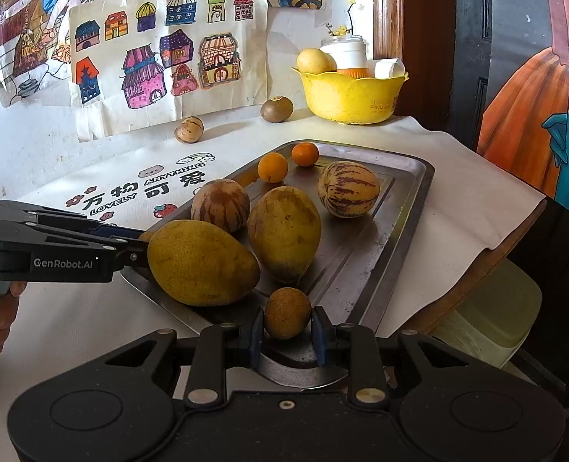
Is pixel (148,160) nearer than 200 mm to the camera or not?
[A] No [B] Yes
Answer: [A] No
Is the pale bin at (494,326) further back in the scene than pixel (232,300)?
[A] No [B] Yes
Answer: [B] Yes
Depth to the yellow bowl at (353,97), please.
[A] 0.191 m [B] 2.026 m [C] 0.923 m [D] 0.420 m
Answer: [D] 0.420 m
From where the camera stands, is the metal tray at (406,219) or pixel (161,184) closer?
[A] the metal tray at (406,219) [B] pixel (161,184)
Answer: [A] the metal tray at (406,219)
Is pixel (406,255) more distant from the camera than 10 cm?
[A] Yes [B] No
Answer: [A] Yes
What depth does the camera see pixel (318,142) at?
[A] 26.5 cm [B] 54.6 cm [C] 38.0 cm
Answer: [C] 38.0 cm
